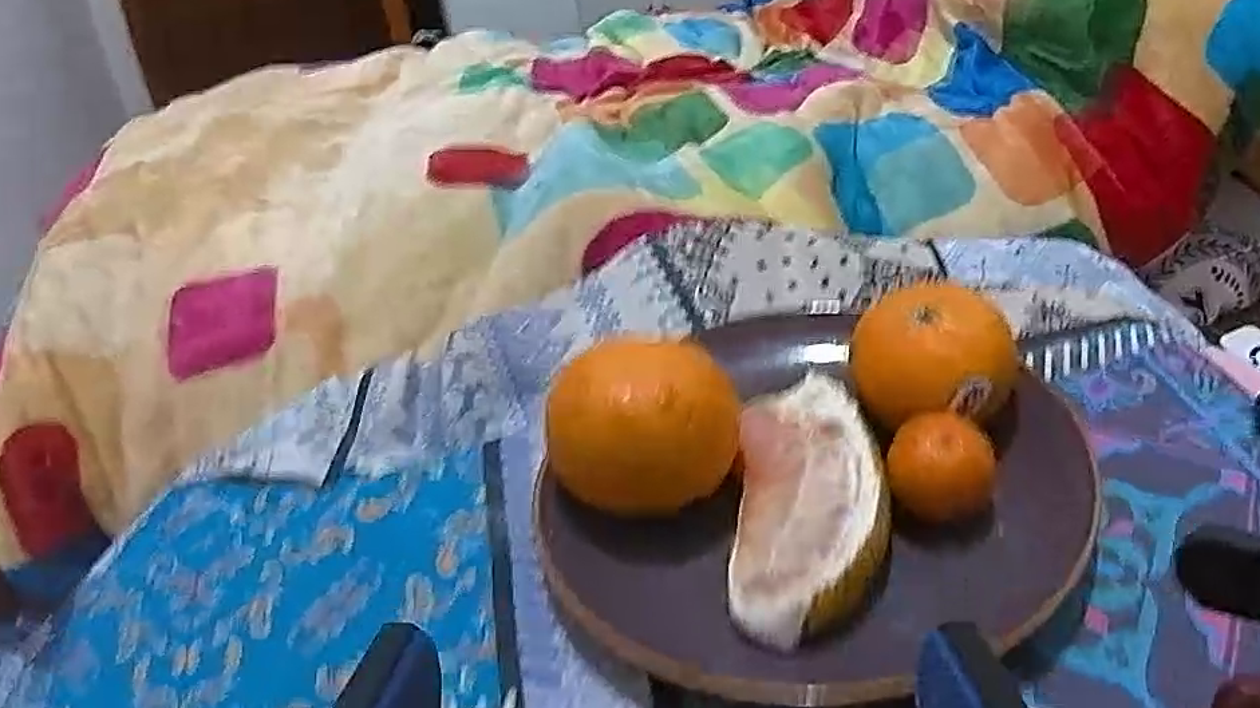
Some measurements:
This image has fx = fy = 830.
Putting the small orange @ x=943, y=469 into the spot the fruit @ x=646, y=414 currently occupies means moving it which way in the image, left or right? Answer in JSON.
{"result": "left"}
Turn the photo upside down with a half-turn. Is the small orange @ x=943, y=469 then to the left or right of the fruit @ x=646, y=414? Answer in JSON.
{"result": "left"}
If objects in the photo were listed from top to bottom, which of the fruit @ x=646, y=414 or the peeled pomelo wedge would come later? Answer in JSON.
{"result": "the peeled pomelo wedge"}
